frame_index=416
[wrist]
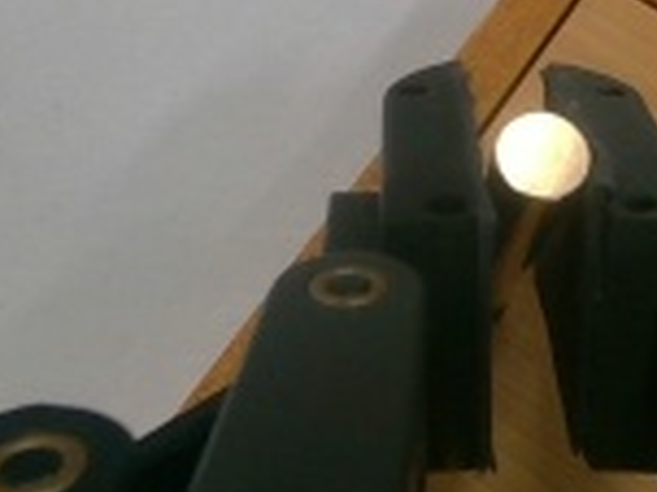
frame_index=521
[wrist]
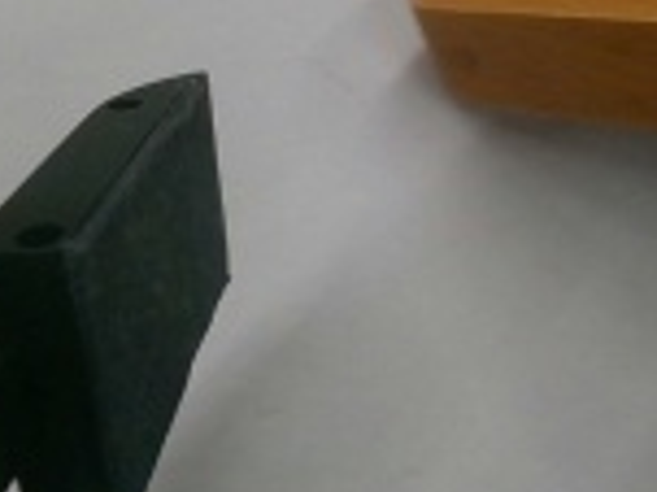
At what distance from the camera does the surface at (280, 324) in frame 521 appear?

Its depth is about 13.7 centimetres.

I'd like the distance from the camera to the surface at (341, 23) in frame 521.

The depth is 16.3 centimetres.

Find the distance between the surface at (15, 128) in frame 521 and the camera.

About 14.8 centimetres from the camera.

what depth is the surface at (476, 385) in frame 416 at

Around 8.1 centimetres.

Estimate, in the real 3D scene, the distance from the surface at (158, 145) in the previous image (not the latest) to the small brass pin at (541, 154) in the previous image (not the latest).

Looks like 6.6 centimetres.

